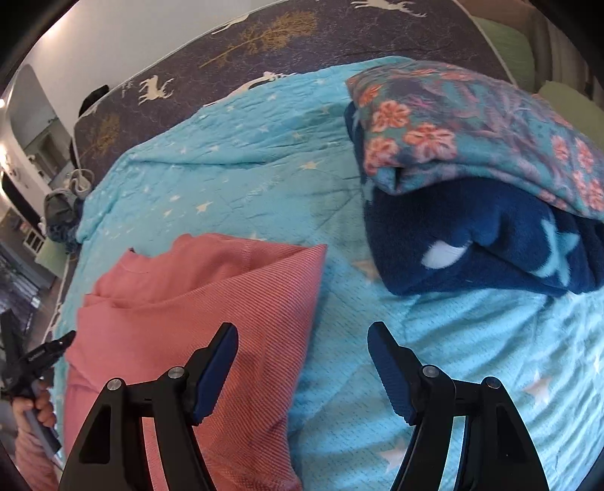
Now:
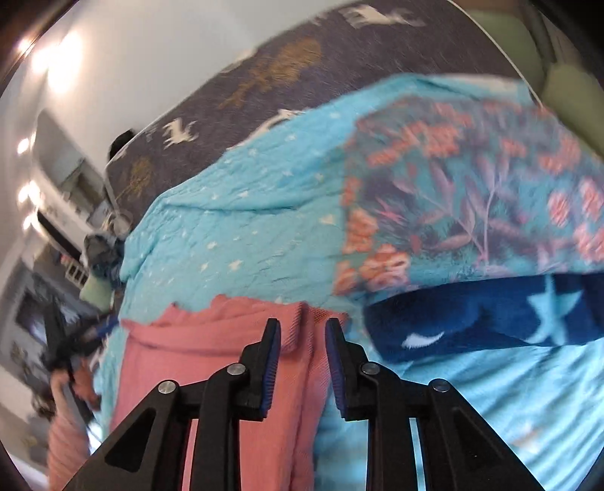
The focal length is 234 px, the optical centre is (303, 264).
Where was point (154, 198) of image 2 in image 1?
[120, 155]
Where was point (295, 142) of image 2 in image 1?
[275, 101]
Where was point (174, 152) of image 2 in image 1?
[147, 108]
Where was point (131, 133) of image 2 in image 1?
[107, 88]
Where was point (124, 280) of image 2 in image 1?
[80, 241]
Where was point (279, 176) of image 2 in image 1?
[254, 132]
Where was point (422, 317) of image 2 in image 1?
[451, 219]
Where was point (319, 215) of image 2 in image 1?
[299, 163]
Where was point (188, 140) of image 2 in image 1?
[163, 97]
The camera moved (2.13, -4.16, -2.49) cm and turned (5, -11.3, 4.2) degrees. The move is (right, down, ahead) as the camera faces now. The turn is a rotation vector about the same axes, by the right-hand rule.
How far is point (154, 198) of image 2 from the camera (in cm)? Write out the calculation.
In image 1: (120, 155)
Lens distortion: too large to triangulate
Depth by eye ≈ 92.6 cm
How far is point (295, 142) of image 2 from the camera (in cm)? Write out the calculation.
In image 1: (275, 101)
Lens distortion: too large to triangulate
Depth by eye ≈ 50.7 cm
